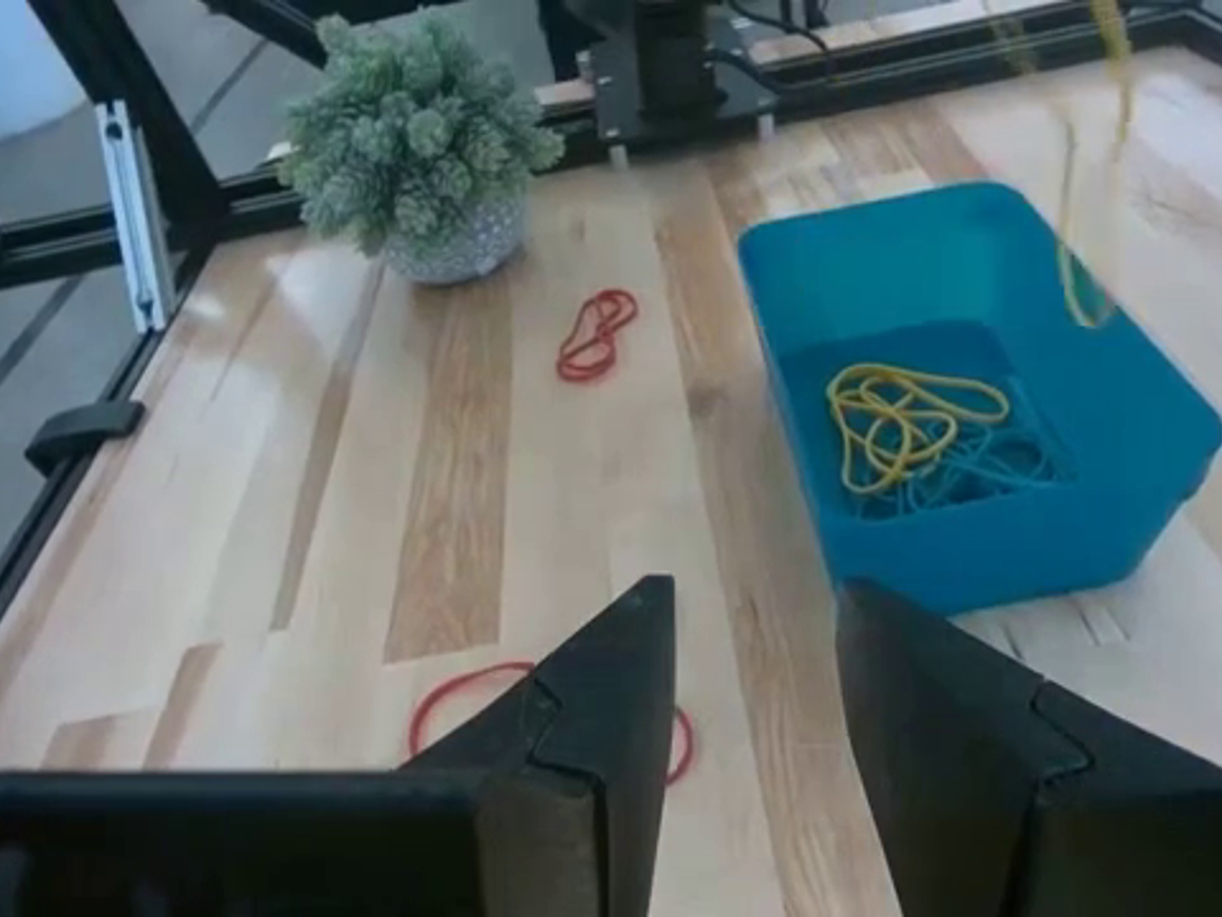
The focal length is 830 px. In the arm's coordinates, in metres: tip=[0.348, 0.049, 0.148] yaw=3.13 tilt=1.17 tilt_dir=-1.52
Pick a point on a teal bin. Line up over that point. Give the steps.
Teal bin: pixel (1149, 406)
Where the gripper would land: below the image
Error right in the image ≈ 0.133 m
Error up in the image ≈ 0.150 m
Image right, in the arm's axes = (cos(yaw), sin(yaw)) = (cos(3.13), sin(3.13)) = (-1.000, 0.012)
Image up, in the arm's axes = (-sin(yaw), cos(yaw)) = (-0.012, -1.000)
Move = error right × image right + error up × image up = 0.133 × (-1.000, 0.012) + 0.150 × (-0.012, -1.000) = (-0.135, -0.148) m
Target = tip + move = (0.348, 0.049) + (-0.135, -0.148) = (0.213, -0.099) m
Length of the move = √((-0.135)² + (-0.148)²) = 0.200 m
Lined up before moving (within 0.02 m)? 0.200 ≥ 0.02, so no
